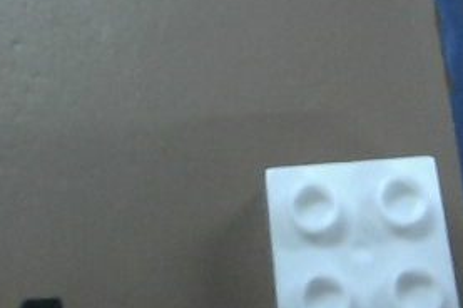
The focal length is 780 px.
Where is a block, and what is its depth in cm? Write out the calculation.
Pixel: (365, 272)
Opposite edges: (272, 260), (449, 246)
Size in the image = √((449 - 272)² + (260 - 246)²) = 178 px
Actual size ≈ 3.2 cm
Depth = focal length · actual size / size in the image = 780 · 3.2 / 178 = 14.0 cm
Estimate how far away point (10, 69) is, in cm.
17.5
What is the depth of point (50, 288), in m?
0.158
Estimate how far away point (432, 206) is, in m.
0.142
